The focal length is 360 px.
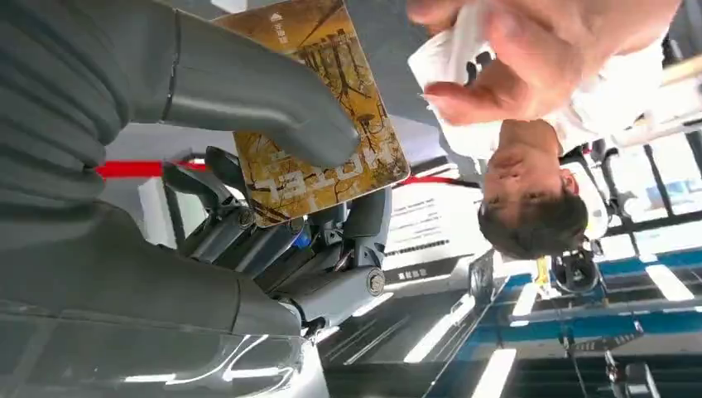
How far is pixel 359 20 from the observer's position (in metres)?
2.016

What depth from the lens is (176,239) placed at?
358.8 cm

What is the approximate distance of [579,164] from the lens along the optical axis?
1.690 m

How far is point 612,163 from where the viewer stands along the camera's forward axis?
5.769ft

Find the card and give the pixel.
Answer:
[372, 116]
